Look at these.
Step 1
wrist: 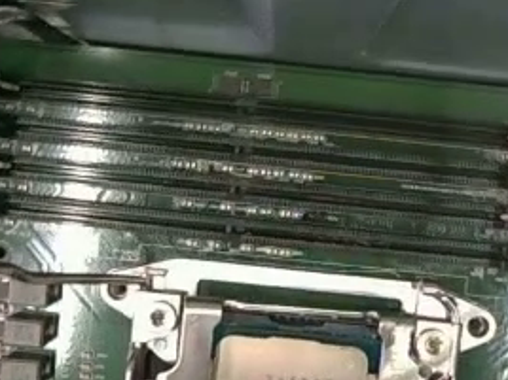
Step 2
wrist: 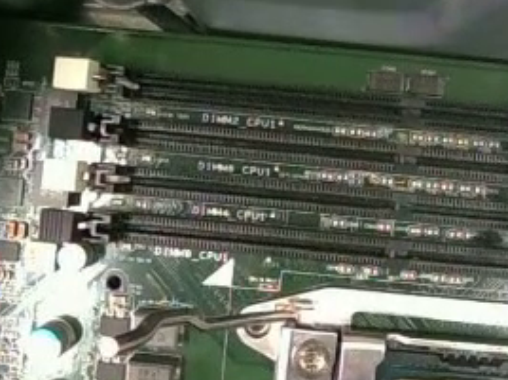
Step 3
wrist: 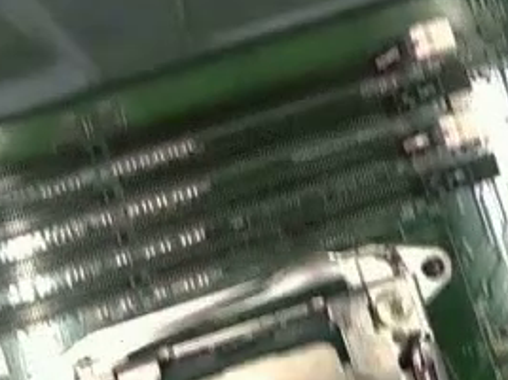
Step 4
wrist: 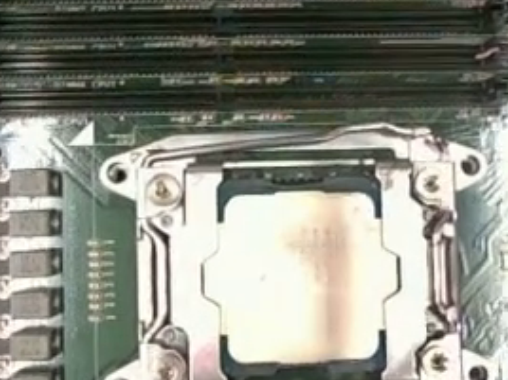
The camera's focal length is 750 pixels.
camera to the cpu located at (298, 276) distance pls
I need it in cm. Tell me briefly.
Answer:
Roughly 19.3 cm from the viewpoint.
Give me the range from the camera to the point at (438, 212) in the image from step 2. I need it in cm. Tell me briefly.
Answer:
16.6 cm from the camera.
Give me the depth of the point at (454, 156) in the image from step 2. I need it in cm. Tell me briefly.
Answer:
Around 16.5 cm.
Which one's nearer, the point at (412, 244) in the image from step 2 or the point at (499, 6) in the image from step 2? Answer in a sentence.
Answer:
It's the point at (499, 6) in the image from step 2.
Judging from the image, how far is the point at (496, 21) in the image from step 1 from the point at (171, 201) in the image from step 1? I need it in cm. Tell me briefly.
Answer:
About 9.7 cm.
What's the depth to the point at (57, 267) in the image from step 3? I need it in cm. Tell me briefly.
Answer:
17.6 cm.
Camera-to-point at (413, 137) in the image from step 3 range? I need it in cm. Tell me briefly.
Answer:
About 17.4 cm.
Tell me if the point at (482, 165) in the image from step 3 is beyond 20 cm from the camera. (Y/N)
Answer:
N
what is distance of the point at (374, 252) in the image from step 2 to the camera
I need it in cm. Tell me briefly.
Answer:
About 16.7 cm.
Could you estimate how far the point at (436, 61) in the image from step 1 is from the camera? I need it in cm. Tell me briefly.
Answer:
Roughly 18.3 cm from the viewpoint.
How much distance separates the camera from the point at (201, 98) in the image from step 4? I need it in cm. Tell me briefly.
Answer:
20.0 cm, roughly.
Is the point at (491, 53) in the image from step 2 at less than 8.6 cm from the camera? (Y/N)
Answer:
N
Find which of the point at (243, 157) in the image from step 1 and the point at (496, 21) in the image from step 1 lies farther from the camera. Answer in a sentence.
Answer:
It would be the point at (243, 157) in the image from step 1.
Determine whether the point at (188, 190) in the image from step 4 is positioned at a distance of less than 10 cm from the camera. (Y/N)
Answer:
N
